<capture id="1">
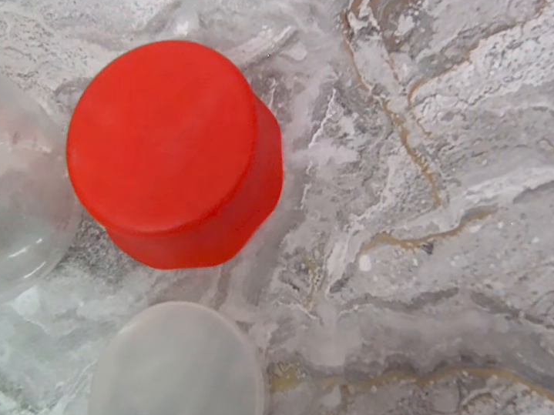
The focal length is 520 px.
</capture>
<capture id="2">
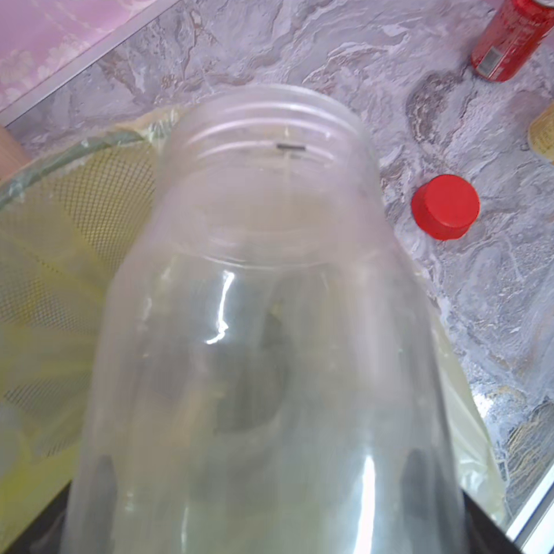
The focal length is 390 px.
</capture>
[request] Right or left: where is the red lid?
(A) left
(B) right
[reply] B
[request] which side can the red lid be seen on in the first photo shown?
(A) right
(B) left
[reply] B
